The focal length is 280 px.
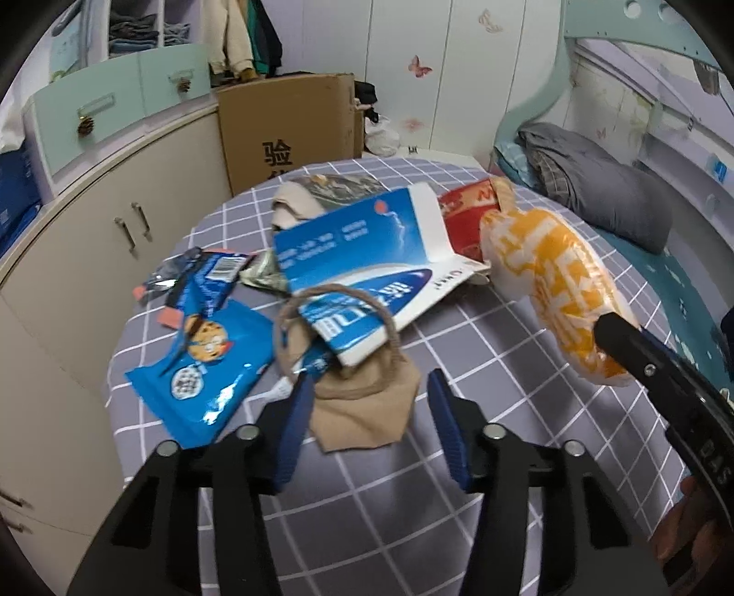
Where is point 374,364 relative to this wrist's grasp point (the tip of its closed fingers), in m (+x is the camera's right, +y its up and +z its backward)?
(0.003, 0.004, -0.015)

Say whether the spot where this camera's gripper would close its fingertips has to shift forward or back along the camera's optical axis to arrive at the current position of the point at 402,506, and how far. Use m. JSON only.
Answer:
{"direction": "back", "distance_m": 0.020}

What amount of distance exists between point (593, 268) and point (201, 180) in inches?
40.53

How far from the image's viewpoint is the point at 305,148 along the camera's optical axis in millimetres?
838

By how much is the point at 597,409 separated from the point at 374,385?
6.32 inches

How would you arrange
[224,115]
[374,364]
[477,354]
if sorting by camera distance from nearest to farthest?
[374,364] → [477,354] → [224,115]

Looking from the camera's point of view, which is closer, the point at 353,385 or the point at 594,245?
the point at 353,385

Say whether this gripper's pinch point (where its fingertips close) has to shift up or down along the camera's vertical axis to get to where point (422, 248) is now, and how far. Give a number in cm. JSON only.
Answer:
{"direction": "up", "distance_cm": 7.2}

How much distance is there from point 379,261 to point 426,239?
0.036m

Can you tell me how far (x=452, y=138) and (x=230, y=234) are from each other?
5.116 ft

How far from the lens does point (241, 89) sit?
65.4cm

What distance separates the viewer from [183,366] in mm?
129

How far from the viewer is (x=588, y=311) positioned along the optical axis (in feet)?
0.352

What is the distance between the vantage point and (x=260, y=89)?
663 mm

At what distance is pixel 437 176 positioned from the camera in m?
0.361

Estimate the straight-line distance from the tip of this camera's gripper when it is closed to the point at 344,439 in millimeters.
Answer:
33

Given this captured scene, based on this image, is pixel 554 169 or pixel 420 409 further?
pixel 554 169

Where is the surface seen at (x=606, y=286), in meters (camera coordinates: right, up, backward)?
(0.118, 0.010, -0.103)

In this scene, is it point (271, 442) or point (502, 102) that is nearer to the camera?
point (271, 442)

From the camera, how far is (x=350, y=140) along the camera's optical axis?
0.964 m

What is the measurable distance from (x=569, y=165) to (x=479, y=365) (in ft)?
3.992

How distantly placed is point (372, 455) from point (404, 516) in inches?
1.44

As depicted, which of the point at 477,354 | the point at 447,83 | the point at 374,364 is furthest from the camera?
the point at 447,83

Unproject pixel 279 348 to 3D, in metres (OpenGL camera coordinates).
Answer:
(-0.048, -0.023, -0.146)

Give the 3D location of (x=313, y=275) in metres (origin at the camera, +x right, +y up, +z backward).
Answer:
(-0.032, 0.017, -0.158)

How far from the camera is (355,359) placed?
5.15 inches

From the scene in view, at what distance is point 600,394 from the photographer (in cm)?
14.7
